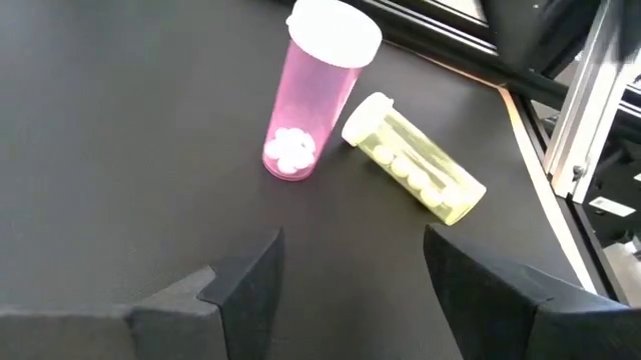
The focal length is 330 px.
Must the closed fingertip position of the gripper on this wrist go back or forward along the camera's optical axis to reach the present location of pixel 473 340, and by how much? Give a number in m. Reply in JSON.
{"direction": "back", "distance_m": 0.032}

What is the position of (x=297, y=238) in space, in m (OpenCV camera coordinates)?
(-0.009, 0.020, 0.116)

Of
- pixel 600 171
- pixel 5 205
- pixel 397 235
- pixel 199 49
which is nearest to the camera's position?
pixel 5 205

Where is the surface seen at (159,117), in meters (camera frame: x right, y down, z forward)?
(-0.065, -0.026, 0.128)

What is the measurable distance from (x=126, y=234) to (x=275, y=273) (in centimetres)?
4.7

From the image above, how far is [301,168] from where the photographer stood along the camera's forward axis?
0.13m

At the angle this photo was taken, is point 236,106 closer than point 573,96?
Yes

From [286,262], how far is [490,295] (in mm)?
62

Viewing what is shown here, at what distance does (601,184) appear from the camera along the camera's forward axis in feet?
1.00

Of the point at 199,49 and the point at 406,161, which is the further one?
the point at 199,49

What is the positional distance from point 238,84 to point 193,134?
0.04m

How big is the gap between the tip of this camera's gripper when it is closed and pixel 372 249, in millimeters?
17

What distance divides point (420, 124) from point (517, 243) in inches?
3.10

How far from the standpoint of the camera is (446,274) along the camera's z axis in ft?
0.29

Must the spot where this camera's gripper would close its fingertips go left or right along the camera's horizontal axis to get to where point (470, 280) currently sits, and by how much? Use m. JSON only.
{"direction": "right", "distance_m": 0.025}

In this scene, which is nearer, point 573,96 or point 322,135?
point 322,135

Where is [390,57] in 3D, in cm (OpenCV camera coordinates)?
(4.6, -8.6, 22.1)

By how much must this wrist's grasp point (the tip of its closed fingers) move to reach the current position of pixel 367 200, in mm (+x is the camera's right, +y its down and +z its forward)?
(9, -12, 28)

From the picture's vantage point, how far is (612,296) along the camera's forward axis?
150mm

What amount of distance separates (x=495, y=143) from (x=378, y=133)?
0.10 m

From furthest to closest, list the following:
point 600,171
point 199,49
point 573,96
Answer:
point 600,171 > point 573,96 > point 199,49

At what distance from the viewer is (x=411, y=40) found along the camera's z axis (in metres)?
0.24

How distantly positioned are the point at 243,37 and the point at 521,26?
0.21m

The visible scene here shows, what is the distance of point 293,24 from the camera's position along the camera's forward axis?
0.09 metres

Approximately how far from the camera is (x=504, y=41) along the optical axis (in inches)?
9.87

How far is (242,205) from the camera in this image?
11.7 cm

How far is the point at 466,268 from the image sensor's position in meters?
0.08
